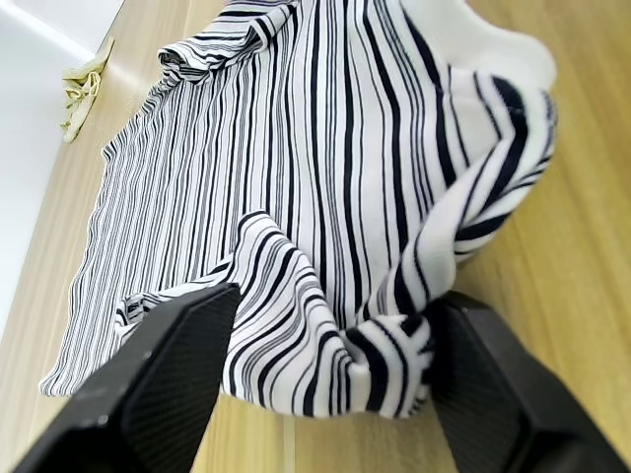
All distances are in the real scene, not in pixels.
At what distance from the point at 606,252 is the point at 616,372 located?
0.032 metres

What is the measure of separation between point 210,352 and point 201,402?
12 mm

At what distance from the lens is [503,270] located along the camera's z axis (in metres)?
0.095

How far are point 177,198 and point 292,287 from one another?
0.563 feet

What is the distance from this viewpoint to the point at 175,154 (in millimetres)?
278

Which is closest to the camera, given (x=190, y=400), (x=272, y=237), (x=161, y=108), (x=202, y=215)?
(x=190, y=400)

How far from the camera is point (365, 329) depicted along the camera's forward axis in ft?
0.258

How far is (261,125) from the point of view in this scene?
0.647 ft

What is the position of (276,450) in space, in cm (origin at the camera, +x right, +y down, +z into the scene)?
(-2.0, 8.6, 13.3)

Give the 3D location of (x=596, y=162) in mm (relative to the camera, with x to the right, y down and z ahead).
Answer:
(83, -29, 88)

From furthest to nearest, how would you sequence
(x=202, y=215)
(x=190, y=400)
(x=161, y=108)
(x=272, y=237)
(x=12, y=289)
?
(x=12, y=289) > (x=161, y=108) > (x=202, y=215) > (x=272, y=237) > (x=190, y=400)

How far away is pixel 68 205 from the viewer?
19.28 inches

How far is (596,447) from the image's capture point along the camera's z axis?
1.72 inches

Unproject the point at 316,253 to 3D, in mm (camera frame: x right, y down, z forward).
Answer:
(-2, -2, 134)

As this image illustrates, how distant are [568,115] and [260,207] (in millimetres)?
137

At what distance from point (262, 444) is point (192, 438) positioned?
0.270 feet

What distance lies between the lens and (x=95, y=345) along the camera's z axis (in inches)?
9.71

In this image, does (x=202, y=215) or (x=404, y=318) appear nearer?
(x=404, y=318)

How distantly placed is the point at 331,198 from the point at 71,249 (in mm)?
440

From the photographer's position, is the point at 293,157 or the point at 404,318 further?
the point at 293,157

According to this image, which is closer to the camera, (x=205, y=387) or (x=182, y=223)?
(x=205, y=387)

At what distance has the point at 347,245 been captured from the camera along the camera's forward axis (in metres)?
0.125

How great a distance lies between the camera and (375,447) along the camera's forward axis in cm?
10.6
